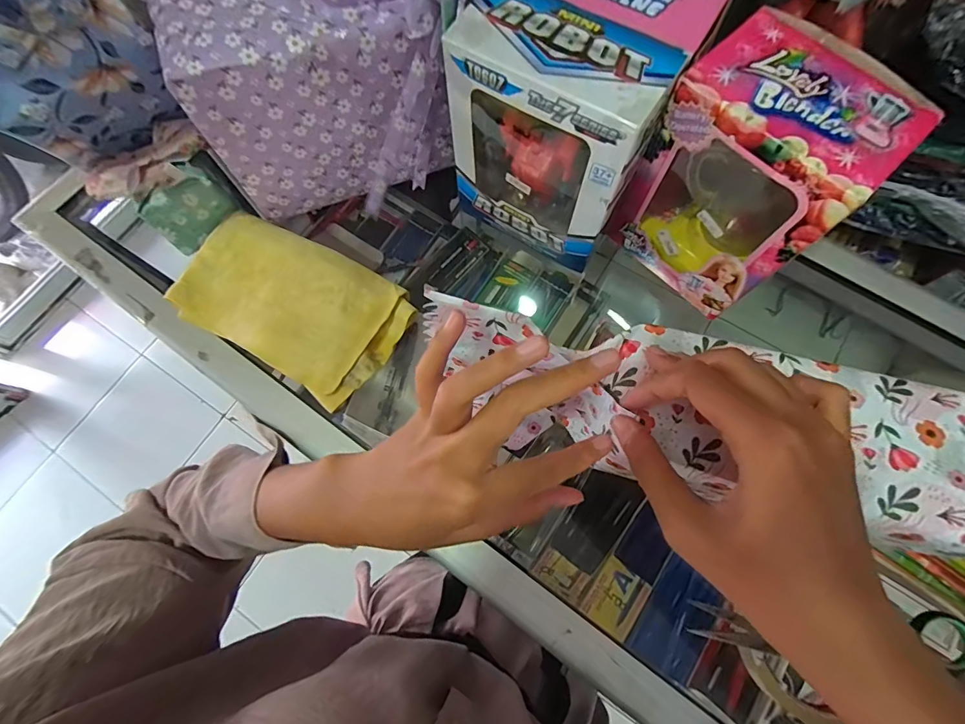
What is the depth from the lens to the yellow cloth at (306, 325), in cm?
32.6
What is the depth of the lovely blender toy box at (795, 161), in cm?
28.0
